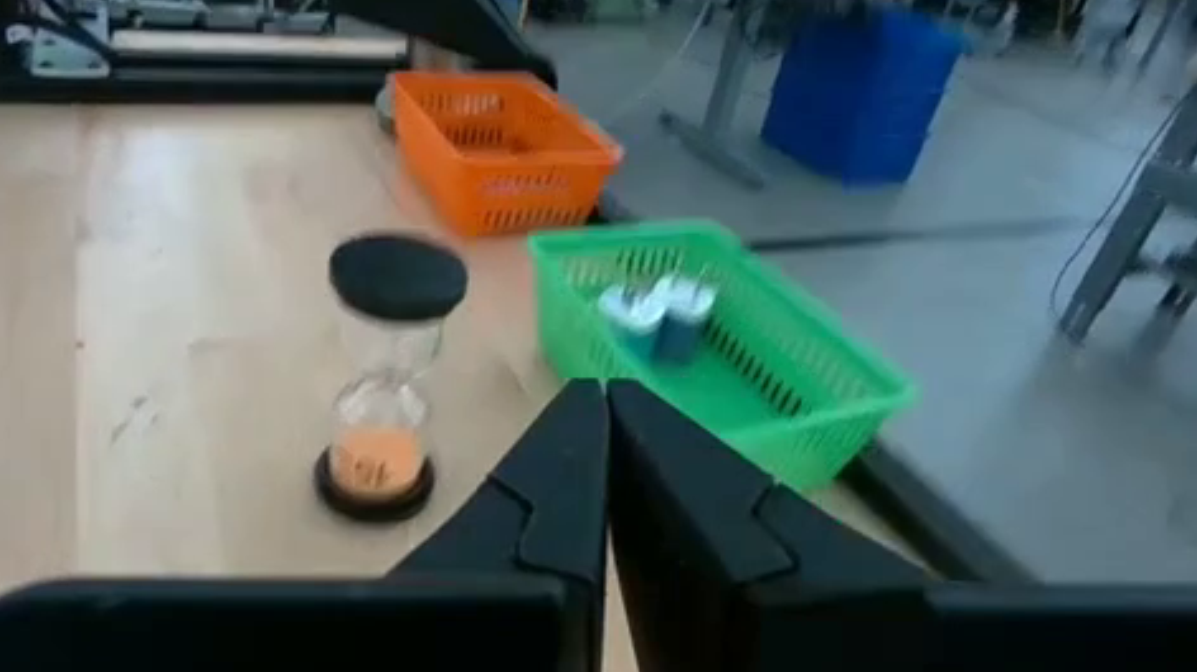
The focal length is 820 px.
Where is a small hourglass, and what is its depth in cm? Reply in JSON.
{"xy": [396, 275], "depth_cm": 27.3}
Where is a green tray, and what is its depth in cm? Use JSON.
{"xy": [784, 389], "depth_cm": 39.8}
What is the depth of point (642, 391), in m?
0.101
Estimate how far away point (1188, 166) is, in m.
2.344
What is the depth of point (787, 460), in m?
0.330
